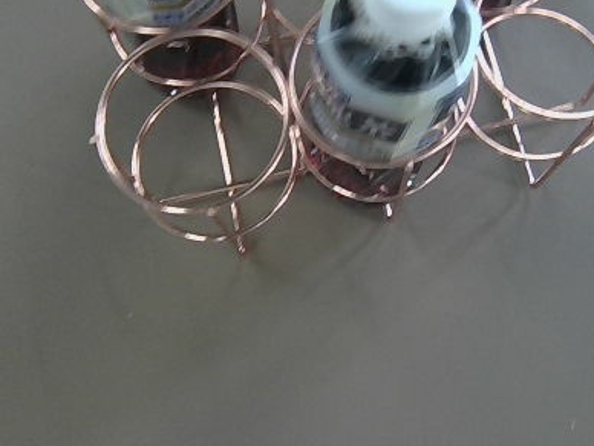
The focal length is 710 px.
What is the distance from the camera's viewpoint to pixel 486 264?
15.20 inches

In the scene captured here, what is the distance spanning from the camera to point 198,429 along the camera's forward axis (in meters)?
0.379

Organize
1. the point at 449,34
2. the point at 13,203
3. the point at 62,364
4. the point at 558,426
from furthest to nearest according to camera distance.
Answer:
1. the point at 13,203
2. the point at 62,364
3. the point at 558,426
4. the point at 449,34

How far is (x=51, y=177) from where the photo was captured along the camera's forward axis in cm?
42.5

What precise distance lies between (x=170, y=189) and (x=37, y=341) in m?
0.109

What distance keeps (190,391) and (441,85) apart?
0.219 m

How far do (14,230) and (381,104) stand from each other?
0.835 ft

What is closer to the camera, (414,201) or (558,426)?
(558,426)

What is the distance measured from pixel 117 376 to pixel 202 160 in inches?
5.04

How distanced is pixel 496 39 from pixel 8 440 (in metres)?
0.354

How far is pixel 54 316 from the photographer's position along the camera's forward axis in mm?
403

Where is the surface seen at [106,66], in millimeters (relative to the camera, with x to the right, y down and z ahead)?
(-116, -96, 441)

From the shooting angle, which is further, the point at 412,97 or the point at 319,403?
the point at 319,403

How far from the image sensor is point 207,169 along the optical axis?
16.42 inches

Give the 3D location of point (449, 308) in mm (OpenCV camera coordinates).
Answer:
(82, 46, 381)

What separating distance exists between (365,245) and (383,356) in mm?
61

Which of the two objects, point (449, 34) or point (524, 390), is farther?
point (524, 390)

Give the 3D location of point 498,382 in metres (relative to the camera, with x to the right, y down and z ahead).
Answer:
(0.105, 0.083, 0.369)

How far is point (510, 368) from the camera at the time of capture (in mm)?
370

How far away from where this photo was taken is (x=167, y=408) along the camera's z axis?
0.383 meters

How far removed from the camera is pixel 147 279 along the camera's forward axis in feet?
1.321

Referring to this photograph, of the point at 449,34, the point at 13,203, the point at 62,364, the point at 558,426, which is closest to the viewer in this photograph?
the point at 449,34

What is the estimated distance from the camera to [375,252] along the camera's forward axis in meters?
0.393
